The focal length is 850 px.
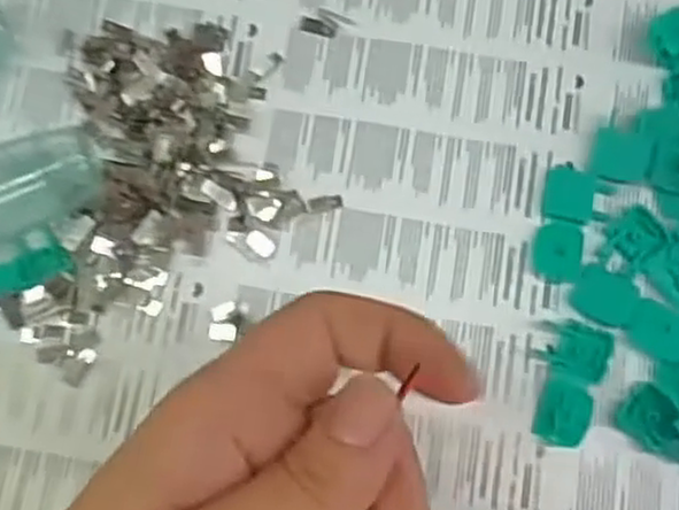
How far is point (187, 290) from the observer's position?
1.028ft

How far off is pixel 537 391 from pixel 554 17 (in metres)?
0.146

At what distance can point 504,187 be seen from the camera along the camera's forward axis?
1.060 ft

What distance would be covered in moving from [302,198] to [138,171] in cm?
6.2

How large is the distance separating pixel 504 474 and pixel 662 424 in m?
0.057

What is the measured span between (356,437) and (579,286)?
0.147 m

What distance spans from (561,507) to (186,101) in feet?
0.652

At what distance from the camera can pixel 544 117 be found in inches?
12.90

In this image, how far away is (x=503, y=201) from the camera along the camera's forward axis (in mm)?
322

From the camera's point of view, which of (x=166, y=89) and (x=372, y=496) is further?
(x=166, y=89)

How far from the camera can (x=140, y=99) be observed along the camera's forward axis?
314 millimetres

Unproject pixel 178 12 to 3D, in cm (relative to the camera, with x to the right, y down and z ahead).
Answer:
(-6.4, -9.7, 33.2)

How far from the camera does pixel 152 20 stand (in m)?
0.333

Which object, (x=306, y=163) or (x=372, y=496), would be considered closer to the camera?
(x=372, y=496)

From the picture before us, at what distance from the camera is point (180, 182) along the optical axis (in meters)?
0.314

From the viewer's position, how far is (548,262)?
0.317 metres

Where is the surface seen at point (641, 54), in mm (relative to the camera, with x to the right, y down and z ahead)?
(119, -79, 330)

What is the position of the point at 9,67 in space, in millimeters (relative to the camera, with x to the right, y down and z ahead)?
(-129, -73, 326)

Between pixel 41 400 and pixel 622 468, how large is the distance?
0.206m

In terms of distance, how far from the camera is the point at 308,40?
0.332m
